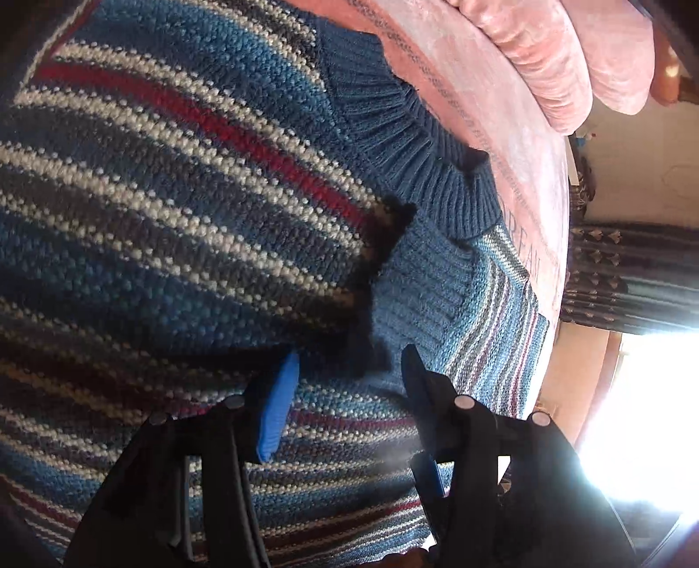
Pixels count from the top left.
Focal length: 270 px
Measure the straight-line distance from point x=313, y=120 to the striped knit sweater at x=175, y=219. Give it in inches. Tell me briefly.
Approximately 2.6in.

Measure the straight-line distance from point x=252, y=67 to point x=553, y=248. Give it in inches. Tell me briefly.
Approximately 21.2in.

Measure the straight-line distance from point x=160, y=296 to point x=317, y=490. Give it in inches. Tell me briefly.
Approximately 5.4in.

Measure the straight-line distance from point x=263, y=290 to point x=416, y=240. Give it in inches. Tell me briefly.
Approximately 3.1in.

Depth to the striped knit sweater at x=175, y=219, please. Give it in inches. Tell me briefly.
Roughly 2.8in.

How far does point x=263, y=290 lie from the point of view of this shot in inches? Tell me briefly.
Its depth is about 3.8in.

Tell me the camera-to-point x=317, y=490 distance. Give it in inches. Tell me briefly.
5.0in, roughly.

